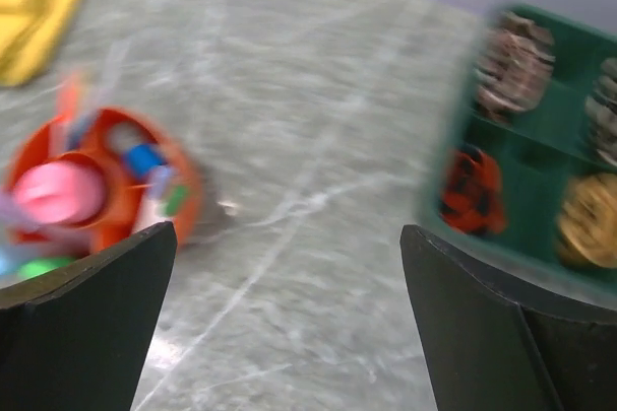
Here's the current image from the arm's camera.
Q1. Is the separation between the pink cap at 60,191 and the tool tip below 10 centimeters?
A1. no

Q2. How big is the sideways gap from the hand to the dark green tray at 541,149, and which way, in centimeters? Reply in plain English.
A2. The left/right gap between the gripper fingers and the dark green tray at 541,149 measures 23.4 centimeters right.

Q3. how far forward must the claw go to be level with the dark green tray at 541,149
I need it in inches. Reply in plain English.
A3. Along the tool axis, the dark green tray at 541,149 sits beyond the tool tip by 7.4 inches.

